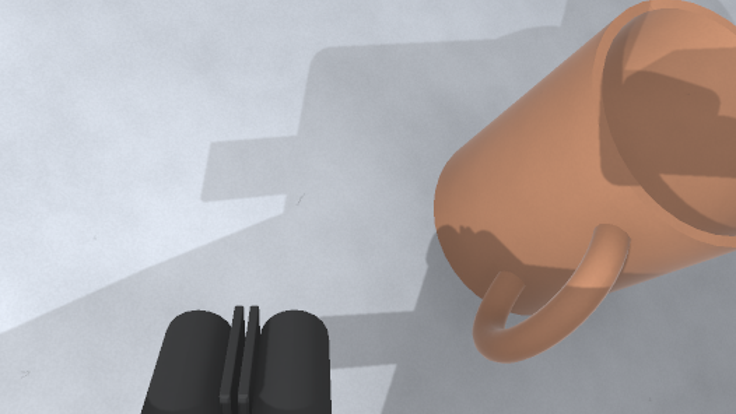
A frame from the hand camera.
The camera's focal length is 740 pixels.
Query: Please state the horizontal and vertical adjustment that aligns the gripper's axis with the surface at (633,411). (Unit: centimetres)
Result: right: 12.7 centimetres and down: 11.4 centimetres
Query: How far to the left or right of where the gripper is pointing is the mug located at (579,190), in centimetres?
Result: right: 8.1 centimetres
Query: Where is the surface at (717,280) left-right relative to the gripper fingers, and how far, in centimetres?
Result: right: 17.6 centimetres
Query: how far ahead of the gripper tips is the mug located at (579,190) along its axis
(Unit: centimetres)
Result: approximately 8.5 centimetres
